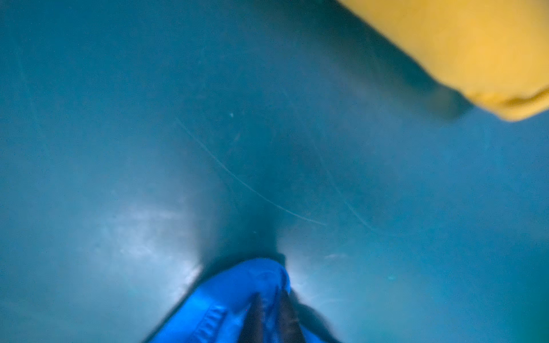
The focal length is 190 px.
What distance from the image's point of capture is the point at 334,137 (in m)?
0.096

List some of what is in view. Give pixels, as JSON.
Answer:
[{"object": "folded mustard yellow tee", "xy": [475, 44]}]

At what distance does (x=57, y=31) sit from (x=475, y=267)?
0.250 metres

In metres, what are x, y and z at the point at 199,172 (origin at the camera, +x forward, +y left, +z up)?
(0.091, 0.034, 0.001)

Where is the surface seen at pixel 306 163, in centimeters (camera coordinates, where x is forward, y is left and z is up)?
(9.7, -1.7, 0.5)

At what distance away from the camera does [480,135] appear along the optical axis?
106mm

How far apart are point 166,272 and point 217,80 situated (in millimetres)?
93

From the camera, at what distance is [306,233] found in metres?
0.106

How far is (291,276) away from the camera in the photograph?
0.111 metres

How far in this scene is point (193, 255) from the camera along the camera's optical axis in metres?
0.100

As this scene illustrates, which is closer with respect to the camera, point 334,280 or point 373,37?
point 373,37

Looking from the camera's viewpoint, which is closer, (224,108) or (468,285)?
(224,108)

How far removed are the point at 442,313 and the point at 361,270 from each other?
0.077m

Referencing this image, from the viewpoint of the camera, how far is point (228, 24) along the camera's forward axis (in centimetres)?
7.9

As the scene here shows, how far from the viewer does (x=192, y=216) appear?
0.096 metres

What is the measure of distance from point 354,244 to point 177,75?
0.121m

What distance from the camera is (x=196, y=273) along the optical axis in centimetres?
10.3

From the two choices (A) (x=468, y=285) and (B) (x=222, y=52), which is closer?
(B) (x=222, y=52)
